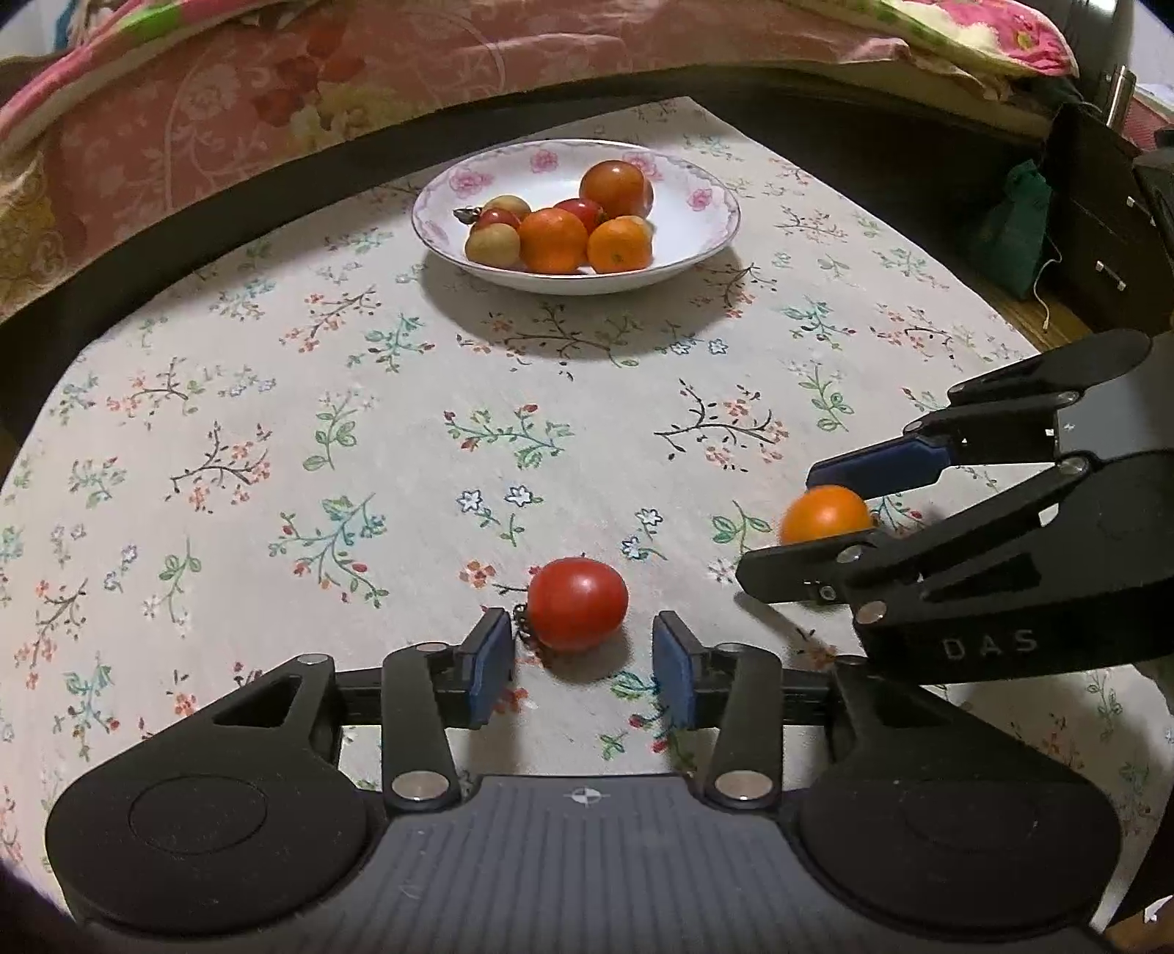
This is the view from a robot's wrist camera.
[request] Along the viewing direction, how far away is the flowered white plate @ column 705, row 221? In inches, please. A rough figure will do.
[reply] Around 11in.
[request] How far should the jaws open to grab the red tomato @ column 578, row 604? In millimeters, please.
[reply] 29mm
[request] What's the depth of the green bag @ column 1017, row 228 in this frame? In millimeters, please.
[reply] 770mm.
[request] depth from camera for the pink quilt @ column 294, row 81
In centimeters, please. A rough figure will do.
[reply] The pink quilt @ column 294, row 81 sits about 24cm away.
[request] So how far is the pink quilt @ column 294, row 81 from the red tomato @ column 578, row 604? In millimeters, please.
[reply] Approximately 365mm.
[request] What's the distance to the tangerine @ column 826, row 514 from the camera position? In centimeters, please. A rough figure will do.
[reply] Around 16cm.
